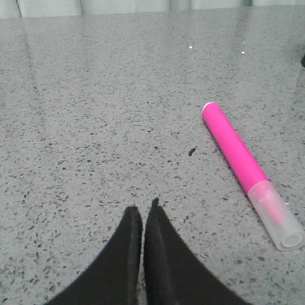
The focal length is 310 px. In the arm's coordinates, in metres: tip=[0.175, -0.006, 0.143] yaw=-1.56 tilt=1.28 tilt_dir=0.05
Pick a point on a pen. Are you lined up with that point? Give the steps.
Pen: pixel (250, 170)
Where the gripper would land if lowered straight down: (150, 287)
Offset right in the image ~ 0.060 m
Offset up in the image ~ 0.063 m
Image right, in the arm's axes = (cos(yaw), sin(yaw)) = (cos(-1.56), sin(-1.56)) = (0.011, -1.000)
Image up, in the arm's axes = (-sin(yaw), cos(yaw)) = (1.000, 0.011)
Move = offset right * image right + offset up * image up = 0.060 * (0.011, -1.000) + 0.063 * (1.000, 0.011) = (0.064, -0.059) m
New position = tip + move = (0.175, -0.006) + (0.064, -0.059) = (0.239, -0.065) m
Length of the move = sqrt(0.064**2 + (-0.059)**2) = 0.087 m
Lined up (within 0.02 m)? 0.087 >= 0.02, so no
